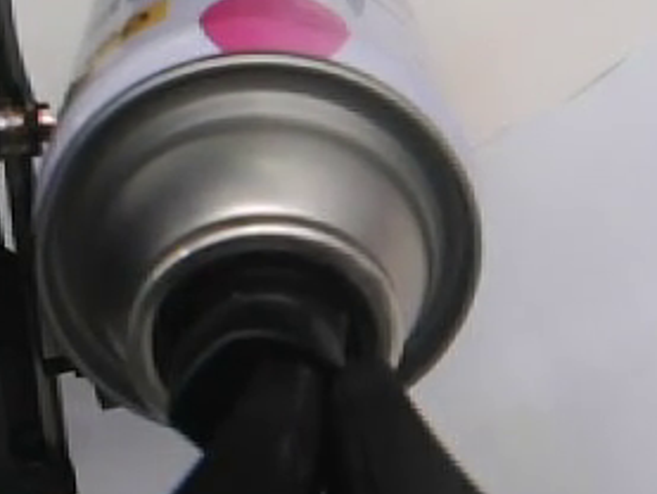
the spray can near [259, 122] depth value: 13.8 centimeters
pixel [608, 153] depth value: 30.9 centimeters
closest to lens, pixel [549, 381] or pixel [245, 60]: pixel [245, 60]
